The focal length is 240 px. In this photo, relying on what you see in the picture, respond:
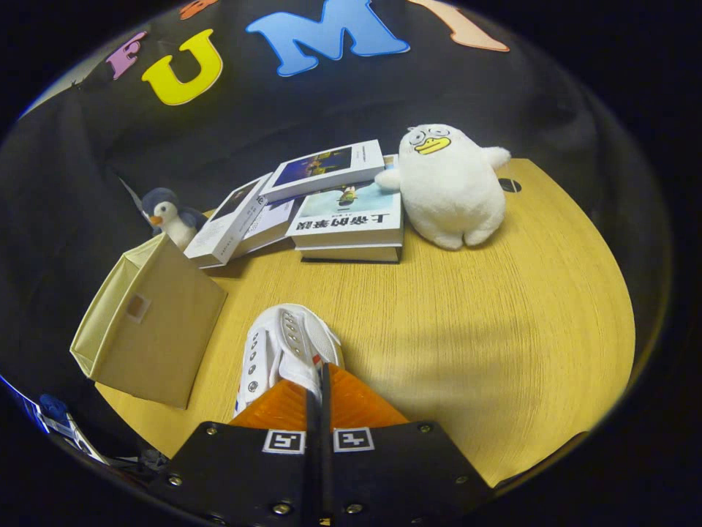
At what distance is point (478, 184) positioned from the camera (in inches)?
10.08

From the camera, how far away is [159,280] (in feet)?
0.835

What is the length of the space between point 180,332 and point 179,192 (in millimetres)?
782

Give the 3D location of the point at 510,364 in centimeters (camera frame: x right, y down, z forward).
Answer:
(18.3, 12.3, 20.0)

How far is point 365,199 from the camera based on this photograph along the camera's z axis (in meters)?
0.356

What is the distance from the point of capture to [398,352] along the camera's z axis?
0.827 feet

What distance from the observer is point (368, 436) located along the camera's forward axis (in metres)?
0.063

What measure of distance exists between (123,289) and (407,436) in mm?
531

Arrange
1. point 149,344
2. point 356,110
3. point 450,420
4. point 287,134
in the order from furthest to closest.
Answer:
point 287,134
point 356,110
point 149,344
point 450,420

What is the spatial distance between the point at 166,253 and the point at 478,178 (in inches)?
17.36

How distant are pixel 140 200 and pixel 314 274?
1.063 meters

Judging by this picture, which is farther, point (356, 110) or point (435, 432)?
point (356, 110)

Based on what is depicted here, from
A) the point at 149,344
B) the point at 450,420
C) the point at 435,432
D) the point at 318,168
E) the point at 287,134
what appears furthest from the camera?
the point at 287,134

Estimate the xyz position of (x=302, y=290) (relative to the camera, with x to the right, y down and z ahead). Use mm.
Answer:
(-73, 47, 355)

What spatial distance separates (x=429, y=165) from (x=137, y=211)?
1220mm

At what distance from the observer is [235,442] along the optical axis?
0.051m

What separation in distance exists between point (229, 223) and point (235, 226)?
0.014 meters

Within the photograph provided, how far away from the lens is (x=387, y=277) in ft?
1.101

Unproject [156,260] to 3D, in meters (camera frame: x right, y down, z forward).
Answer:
(-0.268, -0.009, 0.253)

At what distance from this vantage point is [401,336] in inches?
10.48

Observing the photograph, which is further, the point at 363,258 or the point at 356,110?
the point at 356,110

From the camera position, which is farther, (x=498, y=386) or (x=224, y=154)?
(x=224, y=154)

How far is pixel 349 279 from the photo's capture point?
1.145ft
